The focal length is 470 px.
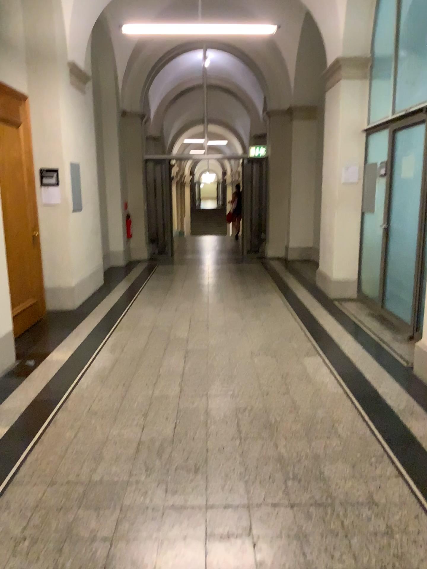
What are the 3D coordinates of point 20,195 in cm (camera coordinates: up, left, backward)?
(84, 195, -480)

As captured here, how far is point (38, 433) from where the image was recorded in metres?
2.91

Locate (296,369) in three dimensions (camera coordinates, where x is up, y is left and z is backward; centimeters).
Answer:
(-75, -69, -392)

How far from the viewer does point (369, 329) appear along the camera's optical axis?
196 inches

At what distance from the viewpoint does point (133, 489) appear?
2359 millimetres

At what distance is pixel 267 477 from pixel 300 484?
17 cm

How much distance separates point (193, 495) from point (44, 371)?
2.06 meters

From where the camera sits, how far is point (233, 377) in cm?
375

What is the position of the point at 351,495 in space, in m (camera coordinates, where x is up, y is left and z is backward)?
(-1.05, -0.67, -2.29)

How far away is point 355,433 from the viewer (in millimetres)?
2883

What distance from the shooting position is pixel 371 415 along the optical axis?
3092 mm

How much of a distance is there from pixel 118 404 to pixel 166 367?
2.50 feet

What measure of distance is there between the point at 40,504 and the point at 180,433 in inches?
35.6

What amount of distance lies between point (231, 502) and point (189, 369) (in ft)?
5.71

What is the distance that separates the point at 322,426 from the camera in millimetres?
2975

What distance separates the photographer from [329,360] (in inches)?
161

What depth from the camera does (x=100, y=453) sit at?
269 centimetres
